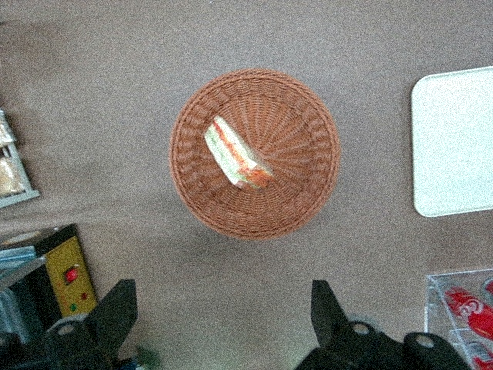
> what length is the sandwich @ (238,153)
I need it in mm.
141 mm
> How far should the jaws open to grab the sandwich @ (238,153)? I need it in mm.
55 mm
